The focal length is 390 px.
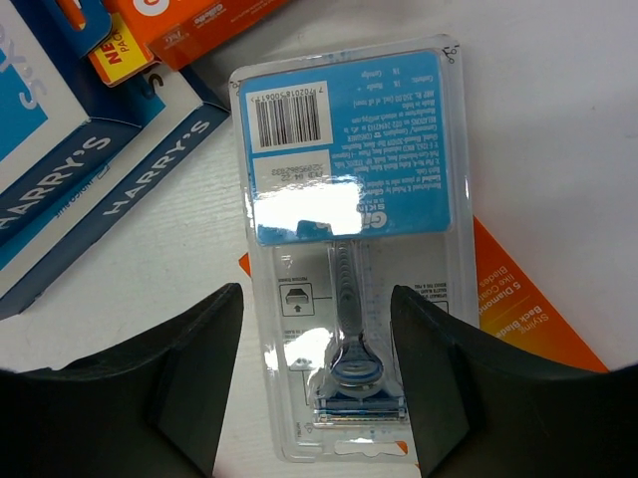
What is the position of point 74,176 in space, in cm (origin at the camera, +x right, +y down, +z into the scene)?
(-11.3, -2.8, 18.1)

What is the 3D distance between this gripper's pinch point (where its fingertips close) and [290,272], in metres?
0.04

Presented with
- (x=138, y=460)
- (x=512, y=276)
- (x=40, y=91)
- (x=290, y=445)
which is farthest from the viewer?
(x=290, y=445)

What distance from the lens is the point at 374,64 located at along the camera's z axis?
15.2 cm

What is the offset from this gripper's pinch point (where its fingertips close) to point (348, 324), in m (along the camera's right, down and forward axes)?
(0.017, 0.019, 0.023)

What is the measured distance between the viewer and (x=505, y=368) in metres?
0.07

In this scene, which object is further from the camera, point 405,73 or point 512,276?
point 512,276

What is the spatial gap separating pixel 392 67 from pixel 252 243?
3.97 inches

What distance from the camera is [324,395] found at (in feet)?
0.61

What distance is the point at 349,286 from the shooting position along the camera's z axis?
16.9cm

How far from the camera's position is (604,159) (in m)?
0.18

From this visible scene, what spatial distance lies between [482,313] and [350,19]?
0.15 meters

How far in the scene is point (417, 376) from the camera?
0.352ft

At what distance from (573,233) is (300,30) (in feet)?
0.56

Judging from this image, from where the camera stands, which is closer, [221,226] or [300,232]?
[300,232]

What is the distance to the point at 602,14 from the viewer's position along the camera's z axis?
0.578 ft

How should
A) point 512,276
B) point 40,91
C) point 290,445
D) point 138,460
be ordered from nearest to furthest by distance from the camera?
point 138,460 → point 40,91 → point 512,276 → point 290,445

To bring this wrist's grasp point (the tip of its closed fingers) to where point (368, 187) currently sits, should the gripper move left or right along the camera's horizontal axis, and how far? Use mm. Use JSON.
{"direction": "right", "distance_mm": 24}

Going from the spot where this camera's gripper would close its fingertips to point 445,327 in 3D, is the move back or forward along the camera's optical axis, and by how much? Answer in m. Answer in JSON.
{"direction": "back", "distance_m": 0.054}

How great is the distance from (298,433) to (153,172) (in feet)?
0.50

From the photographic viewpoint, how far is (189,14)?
5.92 inches

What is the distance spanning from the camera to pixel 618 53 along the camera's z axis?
0.18 m

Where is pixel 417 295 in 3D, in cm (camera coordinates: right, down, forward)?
(3.2, 1.9, 12.7)

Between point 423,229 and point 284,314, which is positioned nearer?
point 423,229

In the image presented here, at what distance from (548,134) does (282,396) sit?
182 mm

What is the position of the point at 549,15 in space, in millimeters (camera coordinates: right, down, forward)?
(108, -103, 179)

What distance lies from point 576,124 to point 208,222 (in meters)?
0.19
